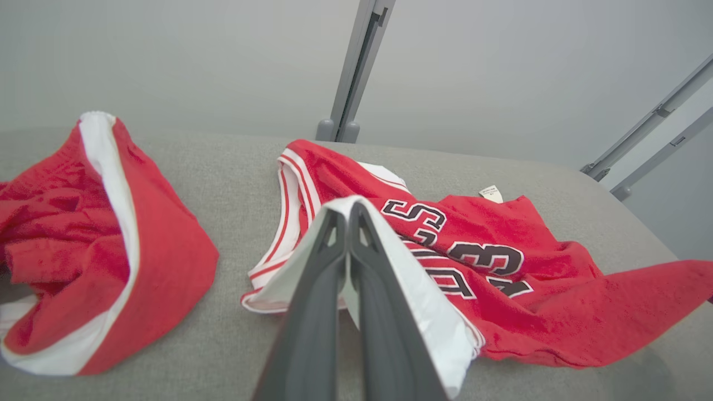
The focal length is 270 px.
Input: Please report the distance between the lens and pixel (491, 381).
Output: 23.3 cm
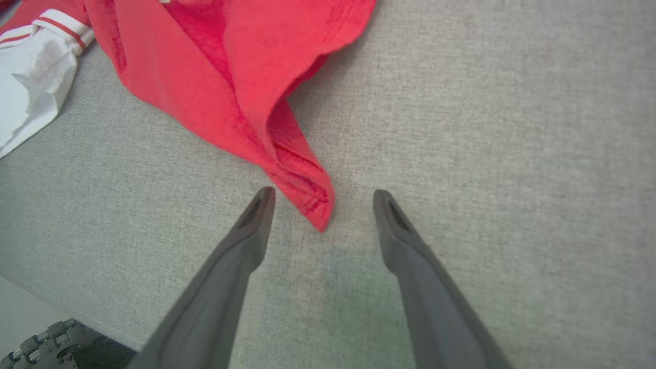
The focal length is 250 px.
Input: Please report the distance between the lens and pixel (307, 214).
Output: 11.6 cm
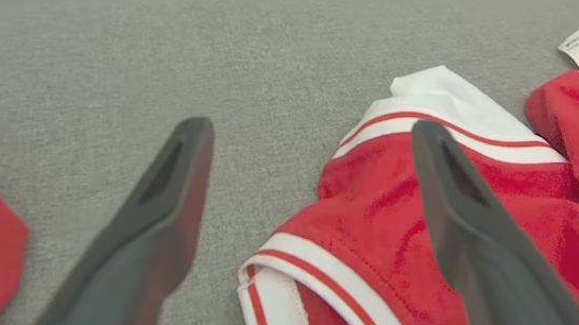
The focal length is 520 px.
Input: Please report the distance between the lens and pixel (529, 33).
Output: 38.5 cm
